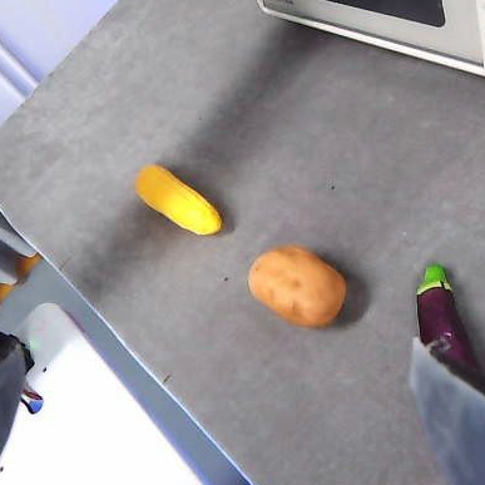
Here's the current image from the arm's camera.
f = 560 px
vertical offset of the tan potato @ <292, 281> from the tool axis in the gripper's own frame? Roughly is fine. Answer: Down: 12cm.
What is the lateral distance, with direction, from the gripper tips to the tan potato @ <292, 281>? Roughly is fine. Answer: Right: 6cm.
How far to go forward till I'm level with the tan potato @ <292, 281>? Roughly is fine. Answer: 31cm.
